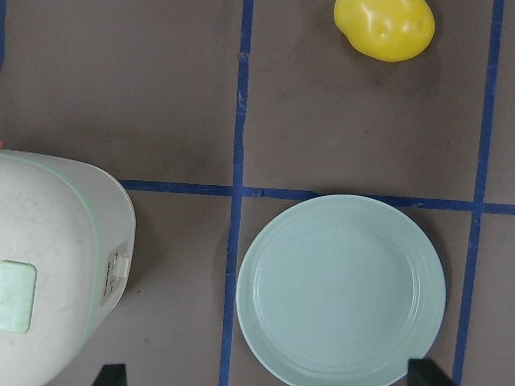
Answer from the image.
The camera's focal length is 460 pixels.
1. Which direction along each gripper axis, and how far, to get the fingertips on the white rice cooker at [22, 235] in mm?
141 mm to the left, then 28 mm up, then 127 mm forward
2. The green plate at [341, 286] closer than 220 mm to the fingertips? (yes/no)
no
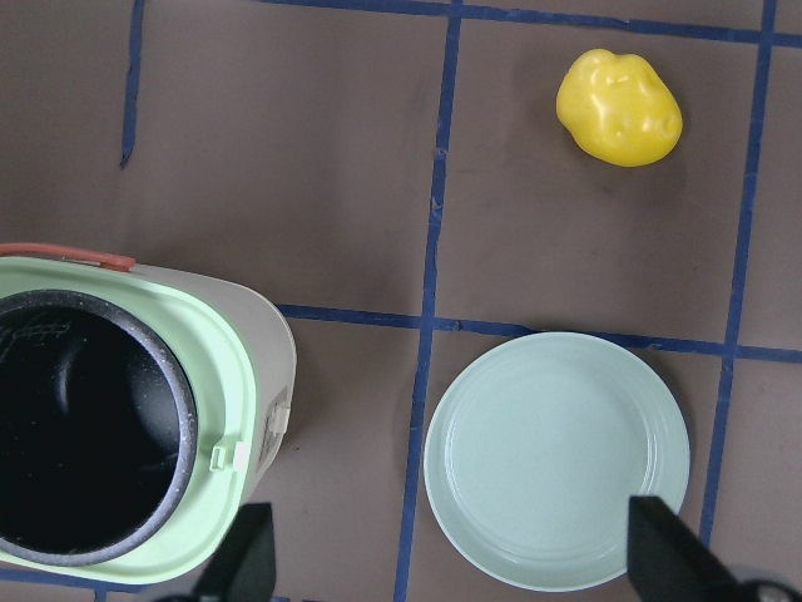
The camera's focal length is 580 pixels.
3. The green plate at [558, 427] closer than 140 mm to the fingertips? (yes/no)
no
